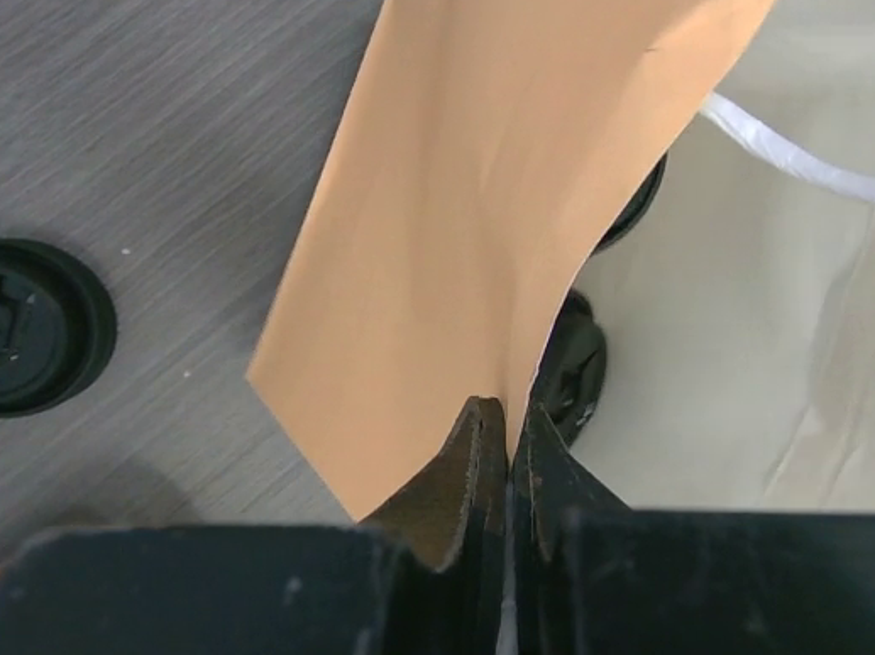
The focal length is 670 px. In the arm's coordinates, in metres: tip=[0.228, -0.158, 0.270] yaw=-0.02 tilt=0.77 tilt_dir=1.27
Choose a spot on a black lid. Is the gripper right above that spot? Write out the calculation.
Black lid: at (48, 319)
Spot straight below the gripper: (397, 296)
Offset right in the image ≈ -0.171 m
Offset up in the image ≈ -0.002 m
Image right, in the arm's axes = (cos(yaw), sin(yaw)) = (cos(-0.02), sin(-0.02)) = (1.000, -0.020)
Image up, in the arm's axes = (-sin(yaw), cos(yaw)) = (0.020, 1.000)
Move = offset right × image right + offset up × image up = -0.171 × (1.000, -0.020) + (-0.002) × (0.020, 1.000) = (-0.171, 0.001) m
New position = tip + move = (0.228, -0.158) + (-0.171, 0.001) = (0.057, -0.157) m
Length of the move = √((-0.171)² + 0.001²) = 0.171 m
Lined up (within 0.02 m)? 0.171 ≥ 0.02, so no
